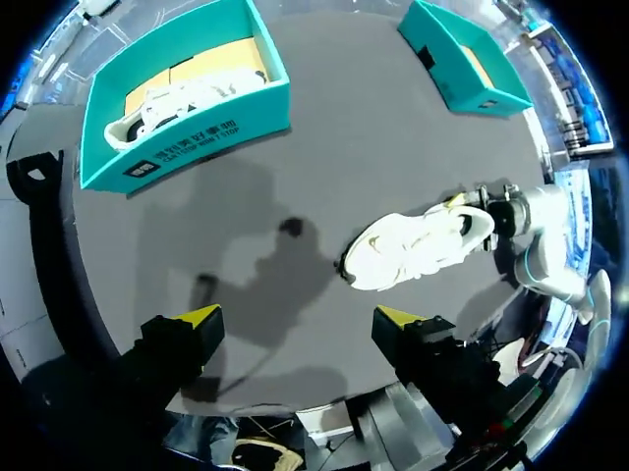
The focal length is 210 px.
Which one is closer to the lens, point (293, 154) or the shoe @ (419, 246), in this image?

The shoe @ (419, 246)

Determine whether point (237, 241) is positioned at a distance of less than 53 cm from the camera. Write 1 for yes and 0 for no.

1

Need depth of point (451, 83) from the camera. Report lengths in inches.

11.6 in

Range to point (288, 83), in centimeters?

20.0 cm

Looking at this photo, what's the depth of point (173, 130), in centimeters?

20.2 cm

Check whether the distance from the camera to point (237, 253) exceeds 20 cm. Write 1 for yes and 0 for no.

1

